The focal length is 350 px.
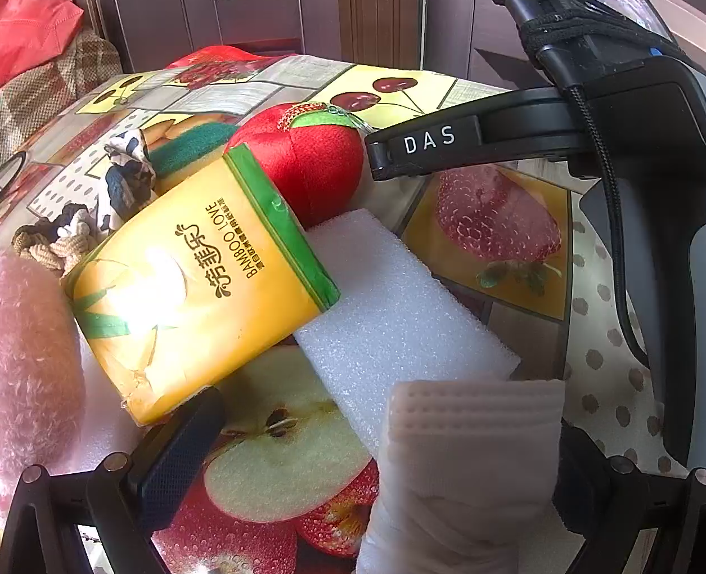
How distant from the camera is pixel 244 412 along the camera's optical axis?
11.0 centimetres

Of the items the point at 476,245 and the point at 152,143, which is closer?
the point at 476,245

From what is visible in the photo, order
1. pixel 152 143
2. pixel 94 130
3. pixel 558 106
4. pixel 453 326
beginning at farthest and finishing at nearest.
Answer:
pixel 94 130 → pixel 152 143 → pixel 453 326 → pixel 558 106

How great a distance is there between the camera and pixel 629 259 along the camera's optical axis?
89 mm

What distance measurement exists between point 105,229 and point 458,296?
153mm

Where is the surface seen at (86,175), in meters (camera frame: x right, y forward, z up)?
(-0.236, 0.227, 0.100)

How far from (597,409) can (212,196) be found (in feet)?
0.480

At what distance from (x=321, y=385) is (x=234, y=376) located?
33 millimetres

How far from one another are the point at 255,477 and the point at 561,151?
13.6 cm

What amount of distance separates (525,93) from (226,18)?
2.622 feet

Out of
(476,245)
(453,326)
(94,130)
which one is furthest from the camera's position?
(94,130)

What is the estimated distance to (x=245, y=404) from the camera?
112 mm

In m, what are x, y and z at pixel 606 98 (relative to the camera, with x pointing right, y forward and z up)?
(0.063, 0.060, 0.048)

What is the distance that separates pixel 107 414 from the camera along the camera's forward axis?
0.108 m

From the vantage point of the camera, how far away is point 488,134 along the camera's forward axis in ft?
0.309

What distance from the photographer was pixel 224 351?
77 mm

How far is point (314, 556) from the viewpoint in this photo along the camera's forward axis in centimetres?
8.2

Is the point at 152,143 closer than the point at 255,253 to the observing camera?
No

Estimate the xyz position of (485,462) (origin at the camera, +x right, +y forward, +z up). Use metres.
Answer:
(0.029, 0.064, -0.038)

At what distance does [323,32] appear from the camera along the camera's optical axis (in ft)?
1.688

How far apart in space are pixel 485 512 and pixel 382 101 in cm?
27.0

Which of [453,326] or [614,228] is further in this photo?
[453,326]

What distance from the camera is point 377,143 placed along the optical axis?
0.126 m
